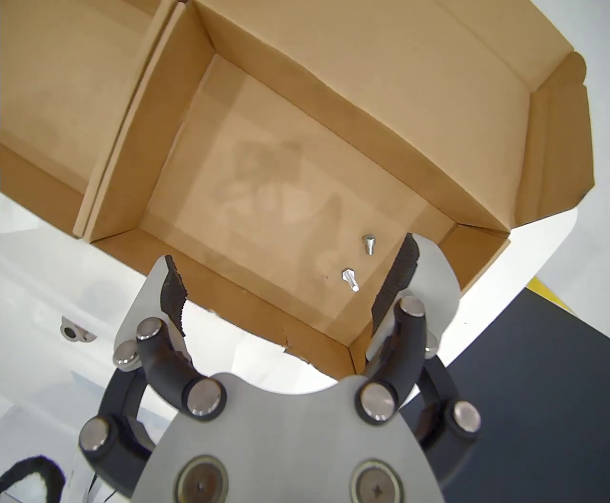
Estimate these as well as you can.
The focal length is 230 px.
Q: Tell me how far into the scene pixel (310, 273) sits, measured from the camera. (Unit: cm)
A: Close to 27.0 cm.
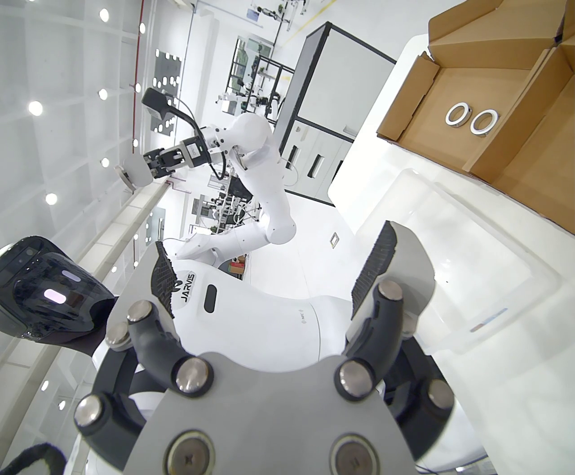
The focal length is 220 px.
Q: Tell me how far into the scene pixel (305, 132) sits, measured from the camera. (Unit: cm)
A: Close to 96.2 cm.
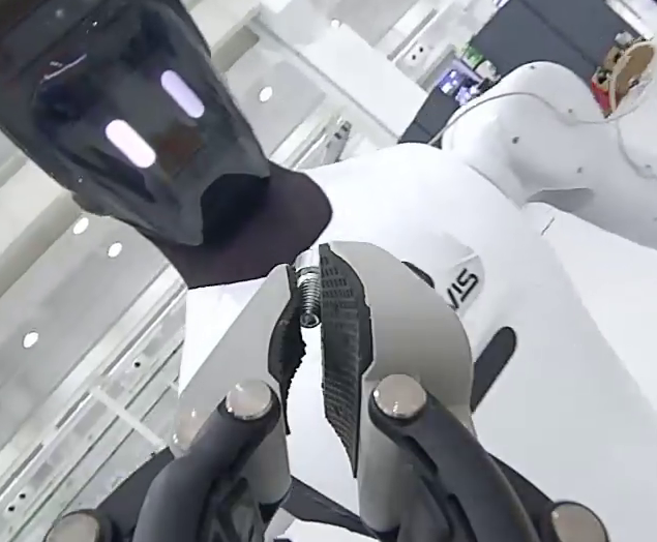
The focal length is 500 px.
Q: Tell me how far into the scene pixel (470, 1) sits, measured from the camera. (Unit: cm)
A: Close to 587.7 cm.
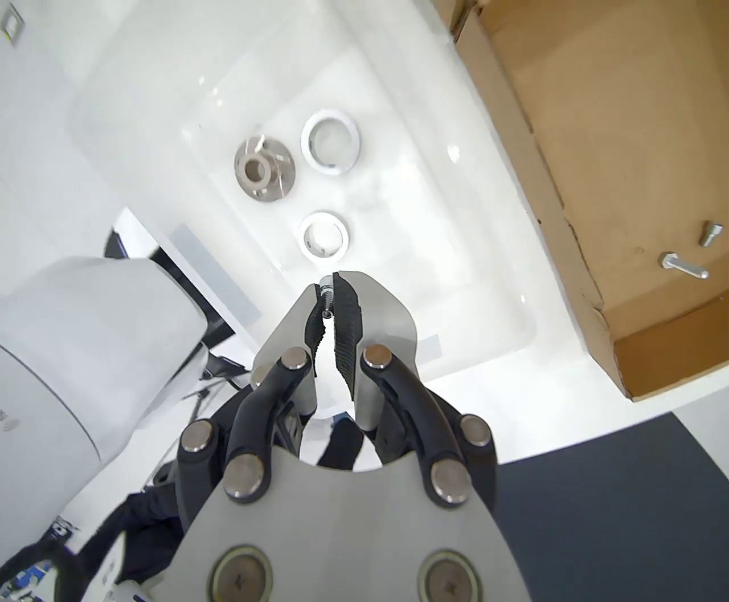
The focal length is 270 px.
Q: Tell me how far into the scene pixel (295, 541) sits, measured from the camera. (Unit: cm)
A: Close to 4.9 cm.
